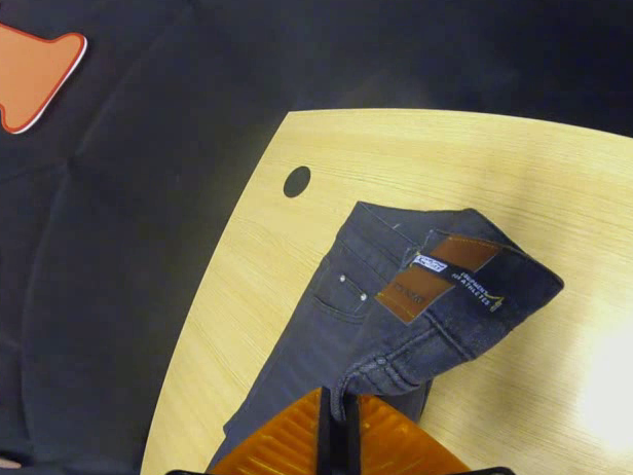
- Is the gap between the camera and the surface at (205, 400) smaller than 0.9 m?
(A) Yes (B) No
- A
- quick q: the surface at (570, 304) farther from cam than the surface at (258, 71)?
(A) No (B) Yes
- A
- Which is farther from the spot the photo was taken from, the surface at (234, 325) or the surface at (412, 116)?
(A) the surface at (412, 116) (B) the surface at (234, 325)
- B
- Estimate, in the real 3D scene, the distance from the surface at (452, 174) to the surface at (258, 71).
(A) 0.426 m (B) 0.251 m
- A
- Please report the distance between the lens and the surface at (452, 174).
(A) 0.328 m (B) 0.498 m (C) 0.216 m (D) 0.757 m
- A
- How much is the distance from the surface at (423, 65) to the surface at (234, 325)?
(A) 0.332 m (B) 0.680 m
- B
- More than 0.2 m between the camera and the surface at (423, 65)?
(A) No (B) Yes
- B
